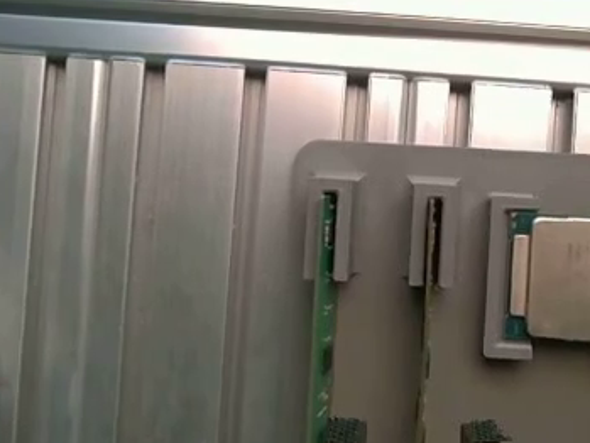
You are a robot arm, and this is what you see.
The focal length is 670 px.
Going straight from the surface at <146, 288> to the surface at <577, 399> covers 6.7 in.
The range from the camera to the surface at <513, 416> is 9.6 in.
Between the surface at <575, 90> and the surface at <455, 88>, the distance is 1.8 in.
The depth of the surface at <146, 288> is 10.7 in.
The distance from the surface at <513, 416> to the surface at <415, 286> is 2.4 in.
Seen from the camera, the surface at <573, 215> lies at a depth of 9.4 in.
